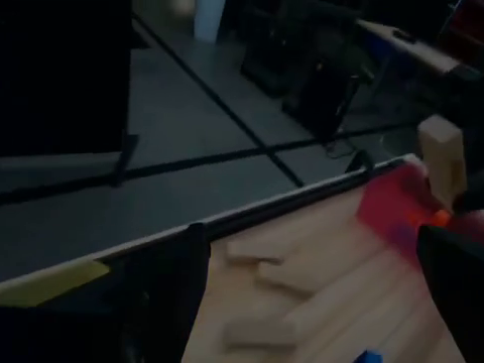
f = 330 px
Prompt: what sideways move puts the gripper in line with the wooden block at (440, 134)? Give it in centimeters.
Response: In the left-right direction, the wooden block at (440, 134) is displaced from the claw by 7.9 centimeters right.

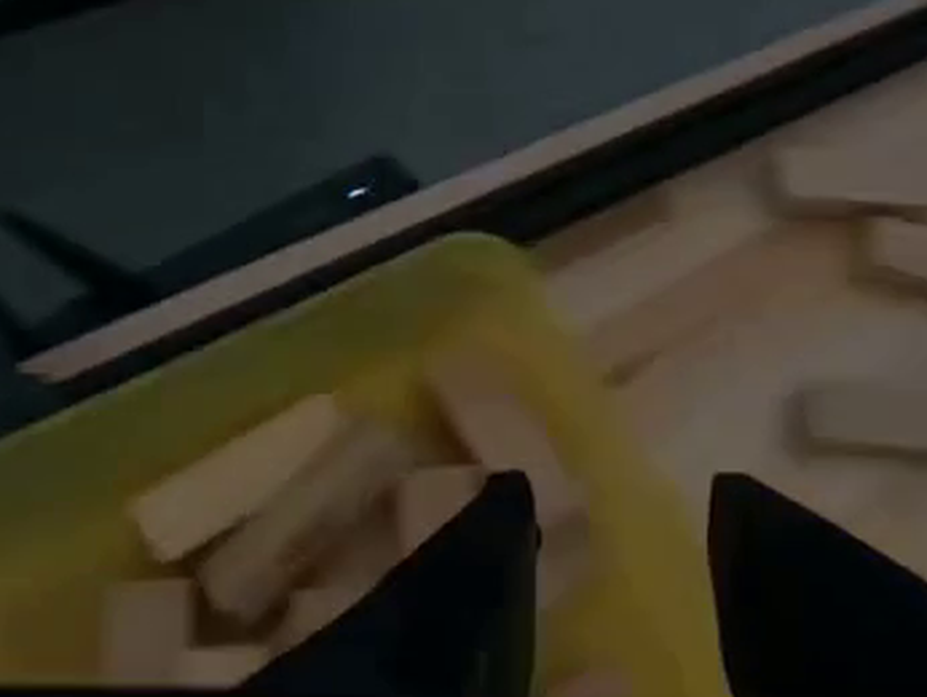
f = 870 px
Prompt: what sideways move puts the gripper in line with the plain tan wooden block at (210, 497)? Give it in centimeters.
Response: In the left-right direction, the plain tan wooden block at (210, 497) is displaced from the claw by 12.1 centimeters left.

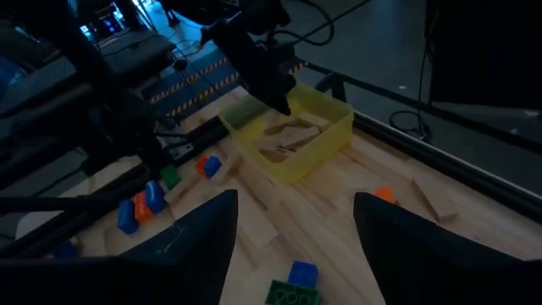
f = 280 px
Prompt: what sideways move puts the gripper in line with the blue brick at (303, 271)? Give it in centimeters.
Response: In the left-right direction, the blue brick at (303, 271) is displaced from the claw by 2.9 centimeters right.

